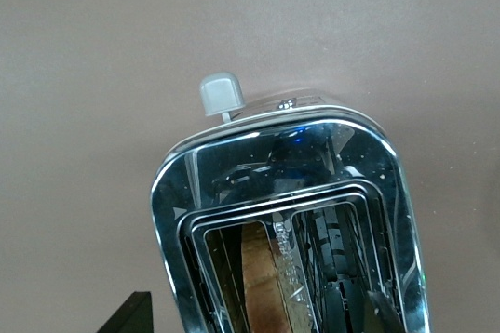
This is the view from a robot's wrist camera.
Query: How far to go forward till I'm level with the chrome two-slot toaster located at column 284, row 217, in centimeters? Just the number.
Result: 4.2
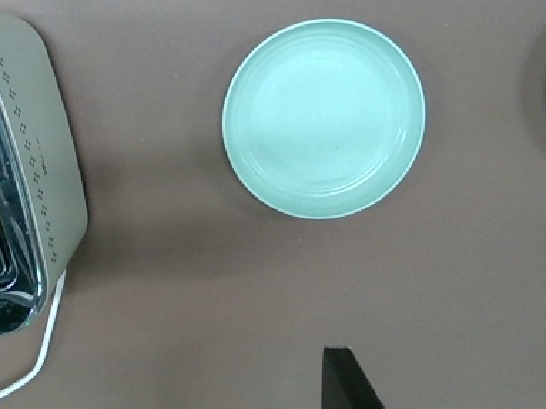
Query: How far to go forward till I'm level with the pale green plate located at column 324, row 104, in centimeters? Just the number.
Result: 40.0
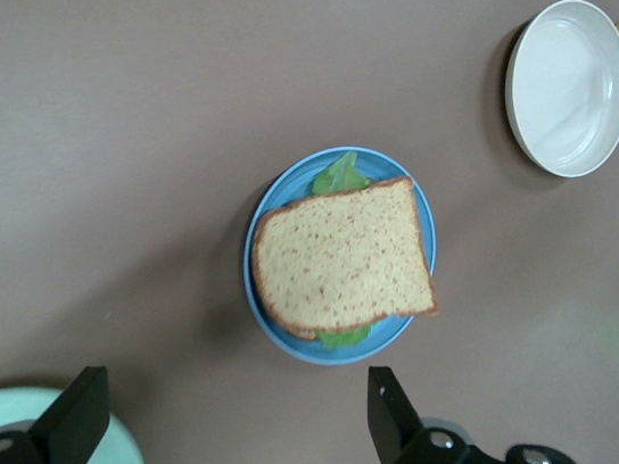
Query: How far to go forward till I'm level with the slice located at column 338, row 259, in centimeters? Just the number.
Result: 19.6
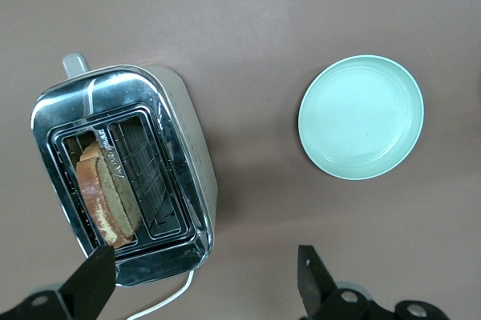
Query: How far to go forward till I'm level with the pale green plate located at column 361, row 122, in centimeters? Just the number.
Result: 34.9
